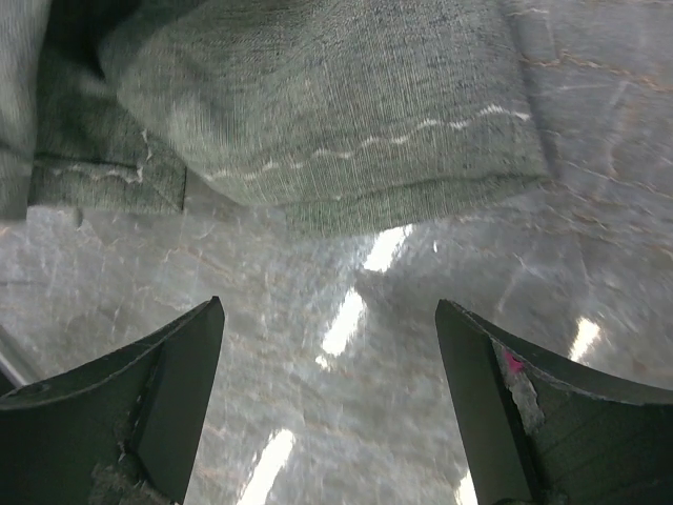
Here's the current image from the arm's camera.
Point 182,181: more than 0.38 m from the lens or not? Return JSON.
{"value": false}
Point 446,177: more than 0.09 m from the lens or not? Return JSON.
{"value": true}
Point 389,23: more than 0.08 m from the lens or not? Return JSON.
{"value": true}
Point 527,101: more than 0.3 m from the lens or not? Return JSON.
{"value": false}
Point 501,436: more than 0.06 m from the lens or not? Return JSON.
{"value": true}
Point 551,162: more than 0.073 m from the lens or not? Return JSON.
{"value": true}
